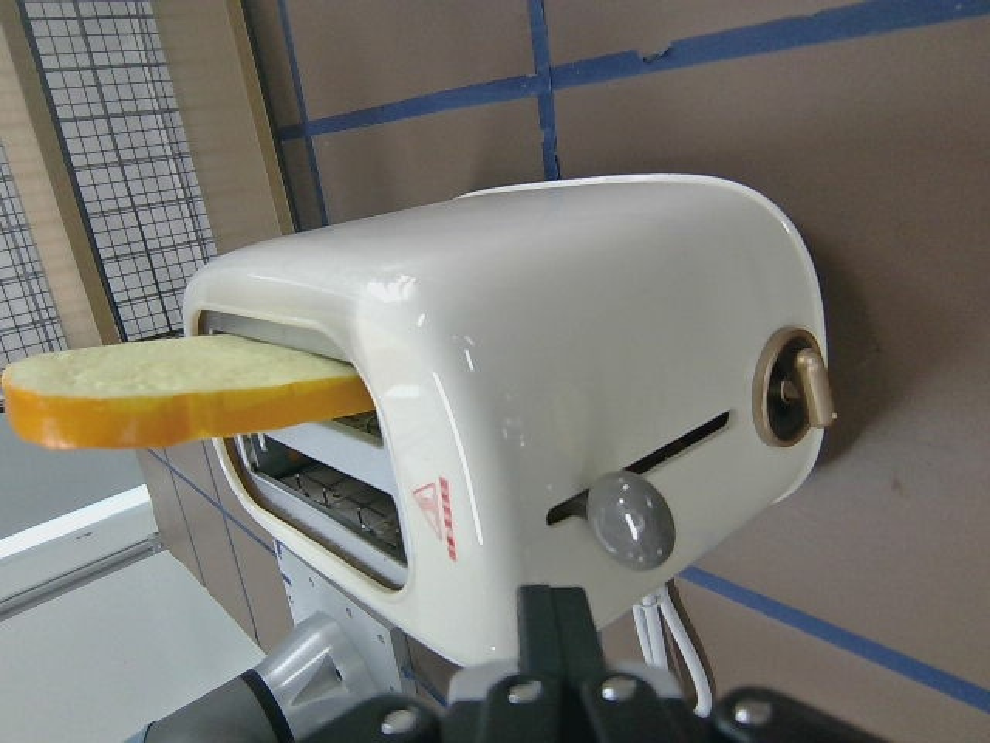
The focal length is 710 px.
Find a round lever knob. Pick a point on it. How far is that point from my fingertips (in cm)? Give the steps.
Where the fingertips would meet: pixel (552, 635), depth: about 16.0 cm
Round lever knob: pixel (630, 519), depth: about 16.5 cm
Ahead = object depth - fingertip depth = 16.5 - 16.0 = 0.5 cm
Right of the fingertips: about 1.8 cm
Down from the fingertips: about -2.5 cm
Total distance = sqrt(ahead^2 + right^2 + down^2) = sqrt(0.5^2 + 1.8^2 + (-2.5)^2) = 3.1 cm
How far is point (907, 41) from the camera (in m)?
0.22
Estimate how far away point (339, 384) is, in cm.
21.3
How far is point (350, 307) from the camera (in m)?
0.19
